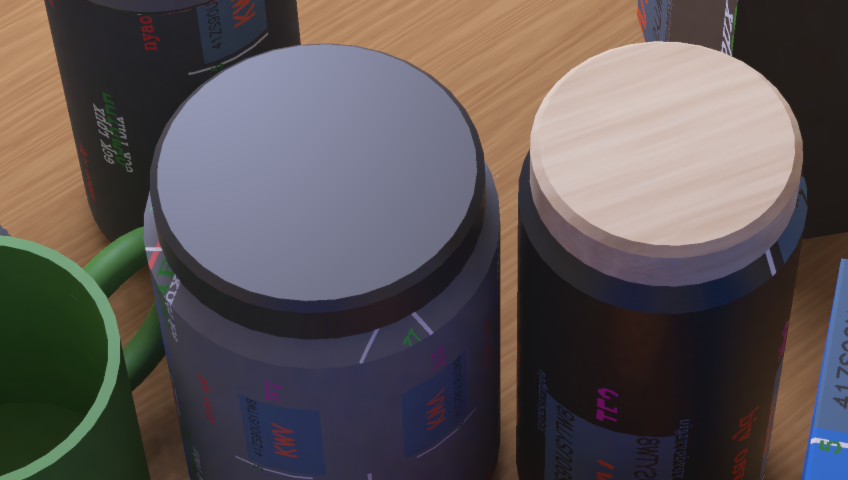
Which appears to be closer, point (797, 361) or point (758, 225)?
point (758, 225)

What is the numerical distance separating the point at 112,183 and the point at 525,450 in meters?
0.14

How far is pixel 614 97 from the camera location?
0.60 m

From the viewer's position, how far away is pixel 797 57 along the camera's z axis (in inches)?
27.03

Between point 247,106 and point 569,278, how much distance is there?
0.298 ft

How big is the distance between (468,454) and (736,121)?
0.415ft

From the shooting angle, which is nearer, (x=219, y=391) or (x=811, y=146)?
(x=219, y=391)

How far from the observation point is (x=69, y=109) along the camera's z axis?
723 millimetres

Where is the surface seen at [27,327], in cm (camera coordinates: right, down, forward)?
(-10.4, 2.3, 69.6)

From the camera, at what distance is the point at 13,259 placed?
0.67 m

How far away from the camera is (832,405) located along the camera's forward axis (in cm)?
52.6

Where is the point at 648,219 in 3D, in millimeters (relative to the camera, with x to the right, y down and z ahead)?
(50, -5, 584)

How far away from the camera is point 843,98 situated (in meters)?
0.70

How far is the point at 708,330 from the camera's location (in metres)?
0.60

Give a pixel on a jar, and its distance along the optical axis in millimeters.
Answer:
[655, 268], 584 millimeters

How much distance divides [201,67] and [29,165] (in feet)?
0.39

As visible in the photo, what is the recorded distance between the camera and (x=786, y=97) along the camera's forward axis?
0.70 m

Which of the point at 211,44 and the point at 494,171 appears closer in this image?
the point at 211,44
